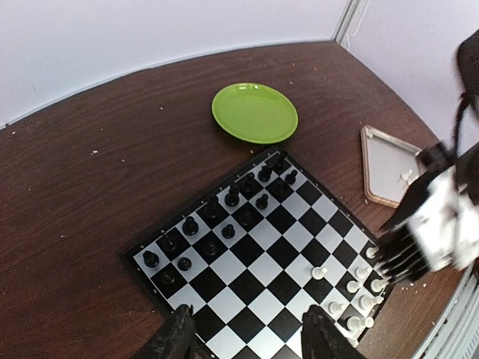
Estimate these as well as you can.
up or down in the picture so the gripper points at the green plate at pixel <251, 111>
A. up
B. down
A

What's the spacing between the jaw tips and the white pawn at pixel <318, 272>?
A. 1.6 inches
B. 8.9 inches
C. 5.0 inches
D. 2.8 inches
B

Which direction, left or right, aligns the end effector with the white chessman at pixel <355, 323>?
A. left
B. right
B

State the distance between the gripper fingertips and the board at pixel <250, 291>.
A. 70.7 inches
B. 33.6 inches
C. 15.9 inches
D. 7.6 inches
D

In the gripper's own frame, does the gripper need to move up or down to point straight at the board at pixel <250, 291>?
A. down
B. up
A

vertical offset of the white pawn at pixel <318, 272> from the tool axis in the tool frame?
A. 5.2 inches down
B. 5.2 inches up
A

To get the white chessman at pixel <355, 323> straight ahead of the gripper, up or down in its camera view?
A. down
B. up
A

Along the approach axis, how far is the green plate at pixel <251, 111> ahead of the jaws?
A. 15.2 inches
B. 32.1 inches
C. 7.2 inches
A

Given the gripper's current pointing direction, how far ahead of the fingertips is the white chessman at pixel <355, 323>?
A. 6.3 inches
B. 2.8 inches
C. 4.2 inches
C

